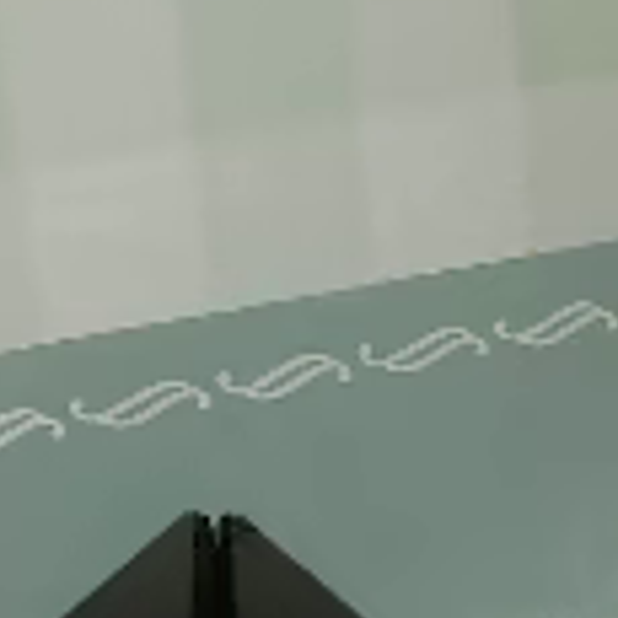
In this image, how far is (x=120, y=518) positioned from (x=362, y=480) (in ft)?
0.197

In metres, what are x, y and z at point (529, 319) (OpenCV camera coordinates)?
(0.054, 0.003, 0.320)

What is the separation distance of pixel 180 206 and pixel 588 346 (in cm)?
11.0

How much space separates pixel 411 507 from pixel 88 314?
9.5 cm

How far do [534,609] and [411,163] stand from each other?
0.123m

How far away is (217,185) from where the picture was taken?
292mm

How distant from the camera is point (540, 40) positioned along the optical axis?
1.001 ft

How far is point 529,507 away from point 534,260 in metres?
0.064

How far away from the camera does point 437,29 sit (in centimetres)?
29.8

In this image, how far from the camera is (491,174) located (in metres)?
0.309

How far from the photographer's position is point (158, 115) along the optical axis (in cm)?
28.4

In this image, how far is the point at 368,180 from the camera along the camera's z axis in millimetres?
301

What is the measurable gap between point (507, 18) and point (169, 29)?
3.10 inches

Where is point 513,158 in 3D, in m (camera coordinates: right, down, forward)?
(0.048, -0.035, 0.310)

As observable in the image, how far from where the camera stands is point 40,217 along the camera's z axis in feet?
0.925

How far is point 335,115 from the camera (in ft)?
0.970

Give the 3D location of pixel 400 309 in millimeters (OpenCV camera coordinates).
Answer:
(22, 0, 310)

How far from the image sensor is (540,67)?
307mm
